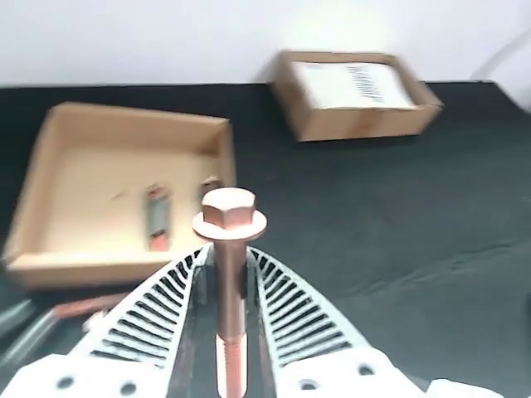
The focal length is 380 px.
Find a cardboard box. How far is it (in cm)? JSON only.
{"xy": [78, 231], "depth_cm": 29.2}
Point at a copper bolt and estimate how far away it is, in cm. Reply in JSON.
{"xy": [229, 221], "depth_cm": 10.6}
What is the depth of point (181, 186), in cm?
34.4
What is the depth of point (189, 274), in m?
0.110
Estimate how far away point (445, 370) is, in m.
0.308
